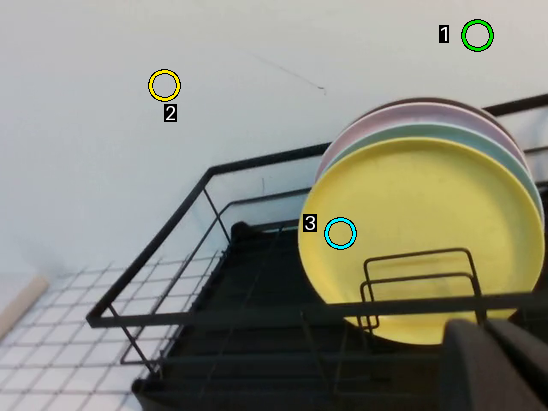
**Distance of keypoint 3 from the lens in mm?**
426 millimeters.

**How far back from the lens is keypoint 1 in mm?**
461 millimeters.

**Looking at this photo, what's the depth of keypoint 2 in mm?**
563 millimeters.

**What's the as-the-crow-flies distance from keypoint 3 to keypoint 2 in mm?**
268 millimeters.

